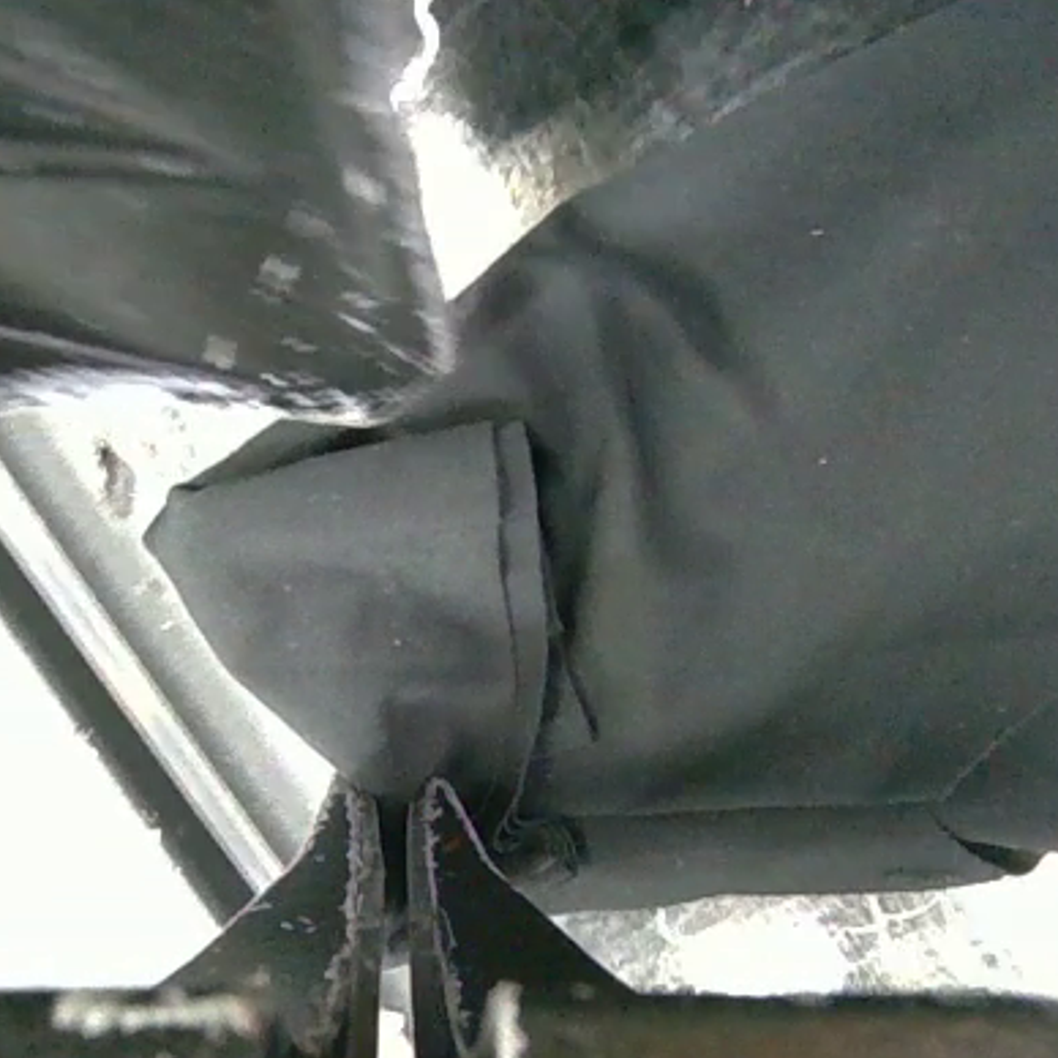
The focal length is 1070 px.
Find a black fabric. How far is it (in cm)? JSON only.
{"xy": [887, 380], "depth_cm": 11.4}
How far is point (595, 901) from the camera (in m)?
0.147
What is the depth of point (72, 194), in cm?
6.3
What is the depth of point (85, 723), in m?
0.183
